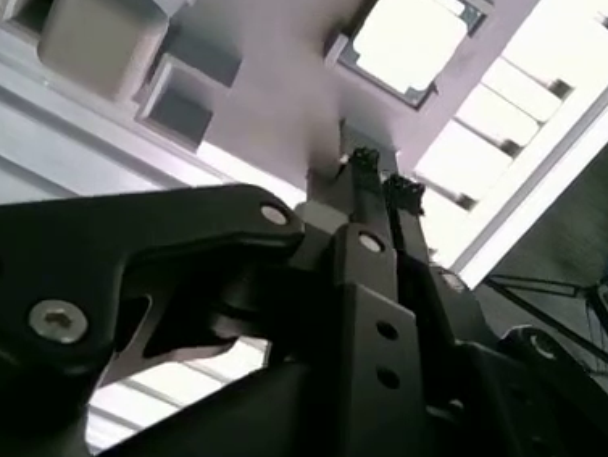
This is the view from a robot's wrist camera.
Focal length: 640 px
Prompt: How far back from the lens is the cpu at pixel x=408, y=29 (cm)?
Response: I'd say 30 cm.

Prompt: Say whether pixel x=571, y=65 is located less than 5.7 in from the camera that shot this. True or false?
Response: False

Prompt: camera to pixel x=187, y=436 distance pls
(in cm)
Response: Depth: 7 cm.

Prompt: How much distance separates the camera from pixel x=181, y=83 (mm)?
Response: Somewhere near 332 mm.

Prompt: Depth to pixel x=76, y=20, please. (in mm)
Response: The camera is 180 mm from pixel x=76, y=20.

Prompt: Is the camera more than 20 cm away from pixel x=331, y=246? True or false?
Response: False

